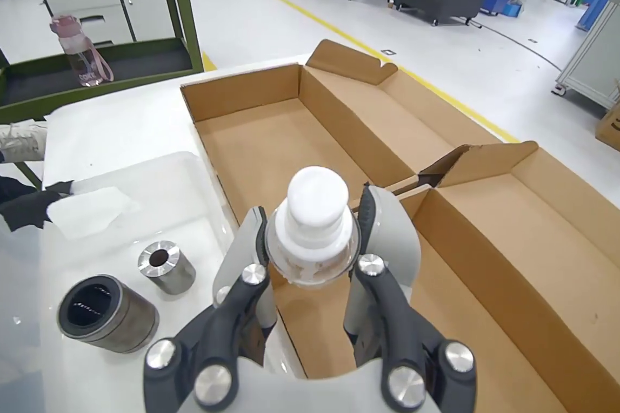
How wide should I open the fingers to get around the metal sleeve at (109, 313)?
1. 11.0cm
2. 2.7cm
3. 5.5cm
3. 5.5cm
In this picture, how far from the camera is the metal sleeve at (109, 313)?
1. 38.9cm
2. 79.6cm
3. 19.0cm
3. 19.0cm
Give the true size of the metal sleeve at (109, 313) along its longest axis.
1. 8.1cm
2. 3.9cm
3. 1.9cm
1. 8.1cm
